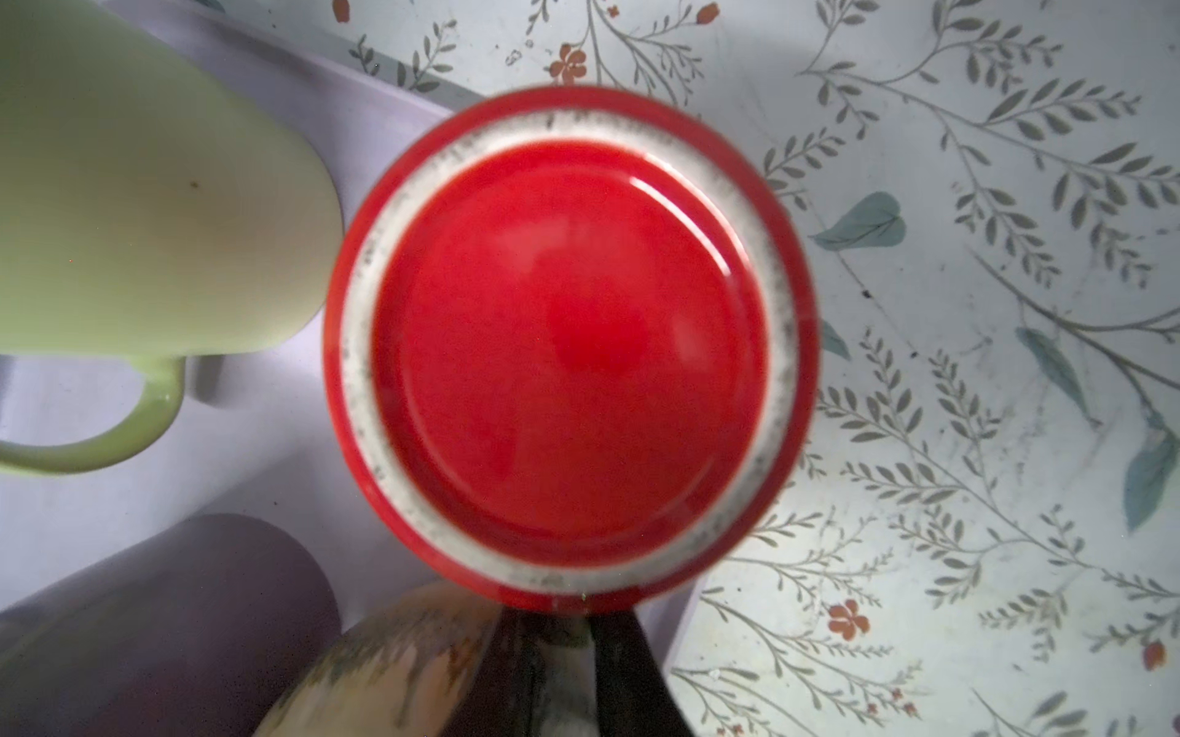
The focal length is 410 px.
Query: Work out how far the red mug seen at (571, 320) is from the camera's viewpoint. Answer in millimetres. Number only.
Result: 69
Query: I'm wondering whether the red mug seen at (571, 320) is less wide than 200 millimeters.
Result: yes
